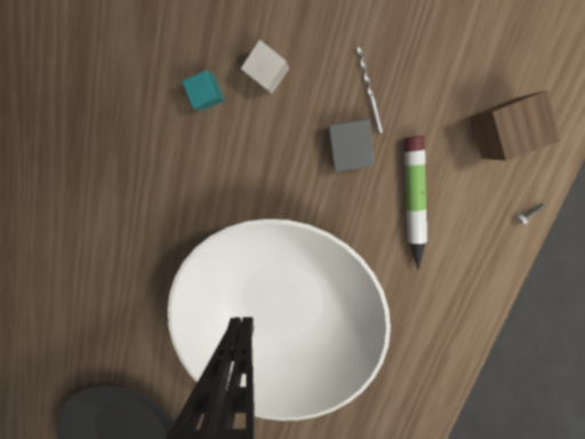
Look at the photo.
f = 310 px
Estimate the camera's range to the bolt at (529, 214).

Roughly 268mm

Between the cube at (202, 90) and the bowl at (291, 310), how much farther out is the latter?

Roughly 59mm

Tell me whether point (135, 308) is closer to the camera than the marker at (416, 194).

Nope

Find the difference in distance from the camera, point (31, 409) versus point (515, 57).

Roughly 136mm

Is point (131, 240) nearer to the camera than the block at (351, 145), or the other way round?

The block at (351, 145)

